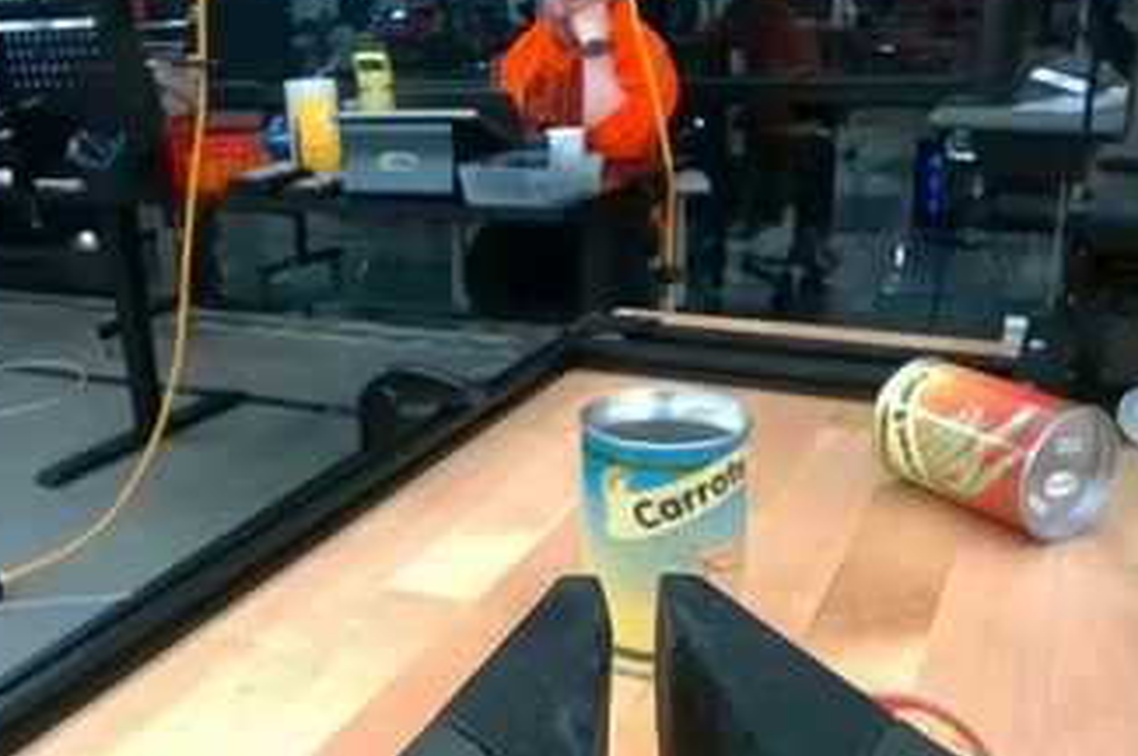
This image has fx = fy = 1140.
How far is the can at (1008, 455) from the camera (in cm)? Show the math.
Actual size ≈ 11.6 cm
Edges: (876, 413), (1106, 486)
Size in the image = √((1106 − 876)² + (486 − 413)²) = 241 px
Distance = focal length × actual size ÷ size in the image = 1140 × 11.6 ÷ 241 = 54.9 cm
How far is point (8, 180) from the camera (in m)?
2.568
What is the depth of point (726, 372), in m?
0.798
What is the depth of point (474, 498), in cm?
61.7
